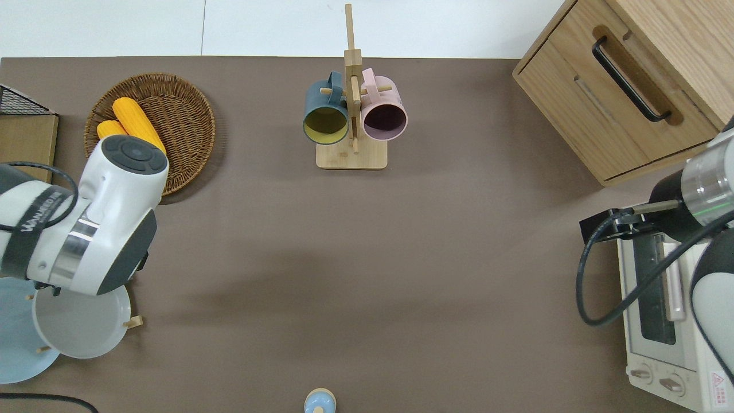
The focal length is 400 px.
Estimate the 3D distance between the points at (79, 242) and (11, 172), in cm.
9.5
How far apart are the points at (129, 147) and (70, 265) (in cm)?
13.8
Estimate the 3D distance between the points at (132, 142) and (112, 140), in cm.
2.0
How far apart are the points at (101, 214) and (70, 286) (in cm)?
7.9
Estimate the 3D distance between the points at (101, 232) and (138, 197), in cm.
5.2
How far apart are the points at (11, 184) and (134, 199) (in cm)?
10.3
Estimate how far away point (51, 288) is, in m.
0.603
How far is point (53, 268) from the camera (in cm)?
38.8
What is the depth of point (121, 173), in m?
0.423
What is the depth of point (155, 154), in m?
0.462
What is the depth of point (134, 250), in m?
0.427
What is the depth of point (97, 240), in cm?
40.1
